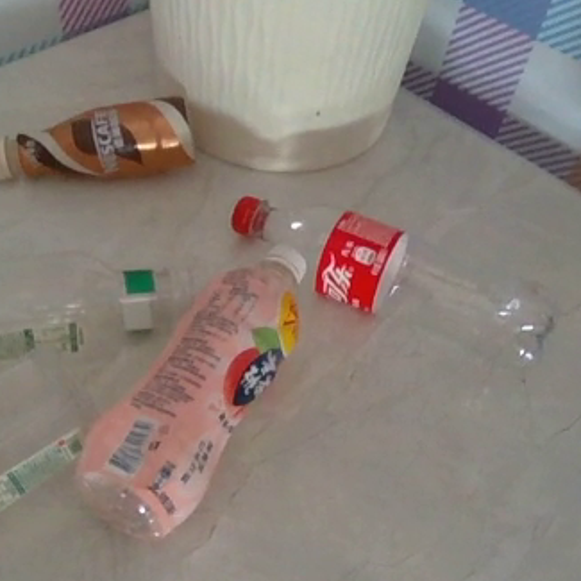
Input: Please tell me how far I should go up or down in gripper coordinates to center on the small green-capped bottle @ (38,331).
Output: down by 16.0 cm
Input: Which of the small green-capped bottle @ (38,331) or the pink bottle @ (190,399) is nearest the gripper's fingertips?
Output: the pink bottle
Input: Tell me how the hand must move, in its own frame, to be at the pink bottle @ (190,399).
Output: left by 5.8 cm / down by 17.1 cm / forward by 24.2 cm
